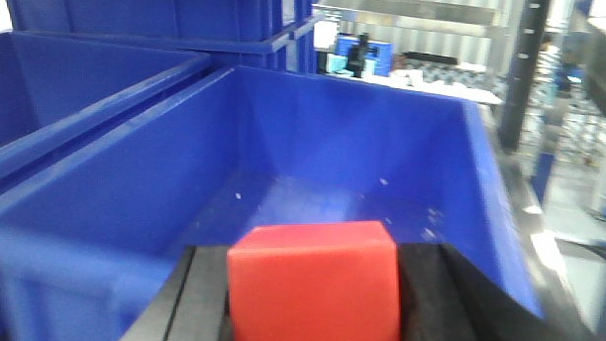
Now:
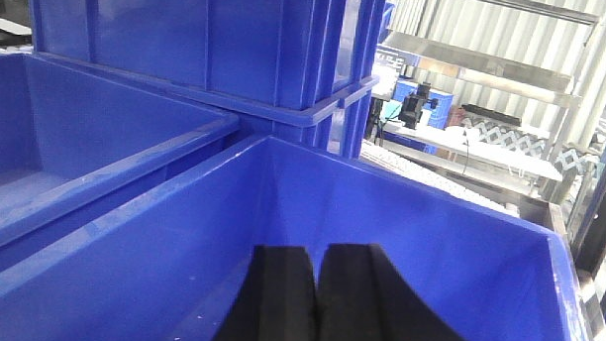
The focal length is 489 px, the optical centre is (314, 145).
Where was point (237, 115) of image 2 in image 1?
[208, 53]
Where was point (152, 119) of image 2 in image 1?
[136, 70]
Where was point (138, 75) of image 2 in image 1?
[115, 36]
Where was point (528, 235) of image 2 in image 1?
[446, 104]
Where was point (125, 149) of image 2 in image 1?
hidden
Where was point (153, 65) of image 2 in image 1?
[128, 25]
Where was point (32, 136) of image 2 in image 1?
[29, 104]
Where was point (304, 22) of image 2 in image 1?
out of view
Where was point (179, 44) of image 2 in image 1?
[148, 2]
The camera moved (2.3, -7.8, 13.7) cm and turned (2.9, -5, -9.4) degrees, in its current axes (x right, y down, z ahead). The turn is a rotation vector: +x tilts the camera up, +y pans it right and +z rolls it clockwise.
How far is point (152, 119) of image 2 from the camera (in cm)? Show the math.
Same point in image 1: (136, 70)
Lens distortion: small
Without the rotation = (136, 70) rotated by (-2.9, 5, 9.4) degrees = (196, 73)
Shift in y = 73 − 119 = -46 px
Pixels from centre = 73 − 145 = -72 px
Depth = (focal length × move down − pixels from centre × move ahead) ÷ shift = (489 × (-7.8) − (-72) × 13.7) ÷ (-46) = (-3814.2 − (-986.4)) ÷ (-46) = -2827.8 ÷ (-46) = 61.5 cm
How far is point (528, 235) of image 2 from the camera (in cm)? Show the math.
Same point in image 1: (446, 104)
Lens distortion: small
Without the rotation = (446, 104) rotated by (-2.9, 5, 9.4) degrees = (496, 154)
Shift in y = 154 − 235 = -81 px
Pixels from centre = 154 − 145 = 9 px
Depth = (focal length × move down − pixels from centre × move ahead) ÷ shift = (489 × (-7.8) − 9 × 13.7) ÷ (-81) = (-3814.2 − 123.3) ÷ (-81) = -3937.5 ÷ (-81) = 48.6 cm
